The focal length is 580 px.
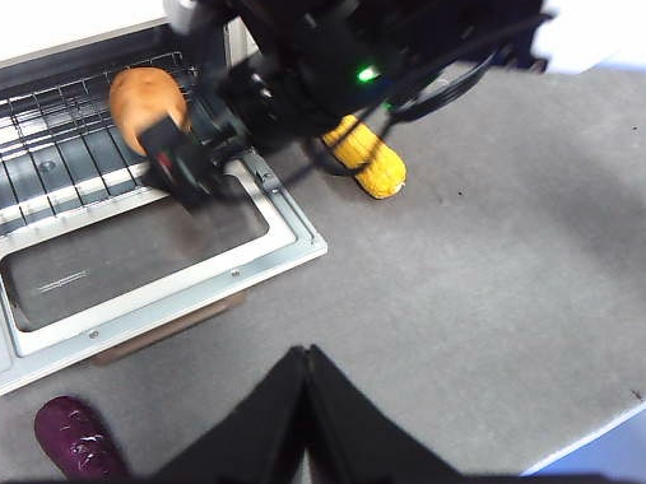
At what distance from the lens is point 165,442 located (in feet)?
1.467

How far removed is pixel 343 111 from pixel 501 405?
0.949 ft

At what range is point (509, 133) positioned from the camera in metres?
0.673

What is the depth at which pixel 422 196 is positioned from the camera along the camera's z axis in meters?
0.610

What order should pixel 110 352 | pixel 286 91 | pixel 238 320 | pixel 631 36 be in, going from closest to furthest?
1. pixel 631 36
2. pixel 286 91
3. pixel 110 352
4. pixel 238 320

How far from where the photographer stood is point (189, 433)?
45.2cm

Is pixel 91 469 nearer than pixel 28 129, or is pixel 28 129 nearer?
pixel 91 469

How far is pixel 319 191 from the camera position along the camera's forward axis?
607 millimetres

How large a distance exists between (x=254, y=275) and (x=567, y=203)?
0.343 metres

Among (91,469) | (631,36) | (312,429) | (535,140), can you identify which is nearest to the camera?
(312,429)

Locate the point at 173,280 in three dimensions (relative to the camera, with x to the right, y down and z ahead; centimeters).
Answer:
(-12.7, 3.3, 48.8)

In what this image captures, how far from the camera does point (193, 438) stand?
451 mm

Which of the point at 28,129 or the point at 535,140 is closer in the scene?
the point at 28,129

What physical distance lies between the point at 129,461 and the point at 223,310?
146mm

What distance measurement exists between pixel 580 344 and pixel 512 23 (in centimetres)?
33.3

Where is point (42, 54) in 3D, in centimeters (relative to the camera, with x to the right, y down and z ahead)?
(-19.9, -13.4, 40.8)

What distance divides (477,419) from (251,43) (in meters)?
0.367

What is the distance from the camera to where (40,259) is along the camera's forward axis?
1.762ft

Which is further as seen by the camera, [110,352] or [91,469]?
[110,352]

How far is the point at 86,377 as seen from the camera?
1.552 ft

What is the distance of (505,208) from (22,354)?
46.6 cm

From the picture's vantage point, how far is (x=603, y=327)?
1.738 feet

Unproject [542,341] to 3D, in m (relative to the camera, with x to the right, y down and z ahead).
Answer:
(0.193, 0.088, 0.518)
